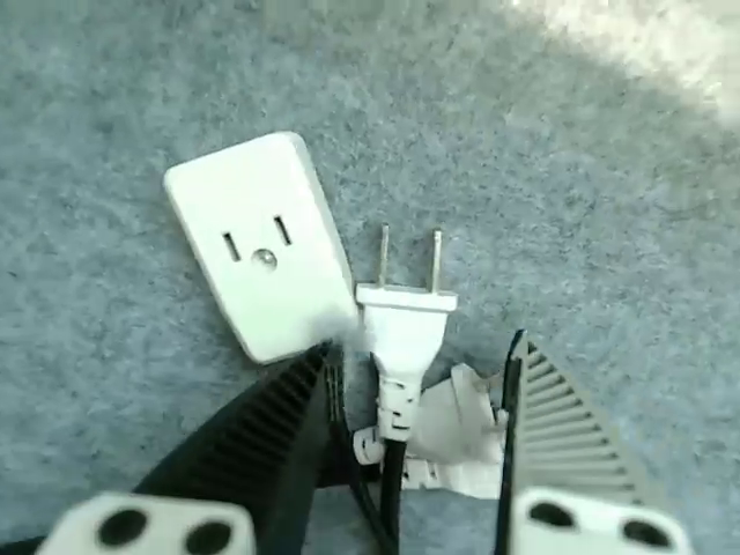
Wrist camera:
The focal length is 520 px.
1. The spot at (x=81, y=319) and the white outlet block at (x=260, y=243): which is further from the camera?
spot at (x=81, y=319)
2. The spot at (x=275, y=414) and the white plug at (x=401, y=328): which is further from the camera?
white plug at (x=401, y=328)
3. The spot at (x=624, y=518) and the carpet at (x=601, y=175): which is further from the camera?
carpet at (x=601, y=175)
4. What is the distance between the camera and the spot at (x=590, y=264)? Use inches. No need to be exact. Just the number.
5
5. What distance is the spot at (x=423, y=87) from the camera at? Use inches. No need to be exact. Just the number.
5
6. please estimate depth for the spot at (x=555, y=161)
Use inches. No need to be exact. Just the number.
5
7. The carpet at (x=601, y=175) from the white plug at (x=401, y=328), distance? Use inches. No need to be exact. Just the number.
2
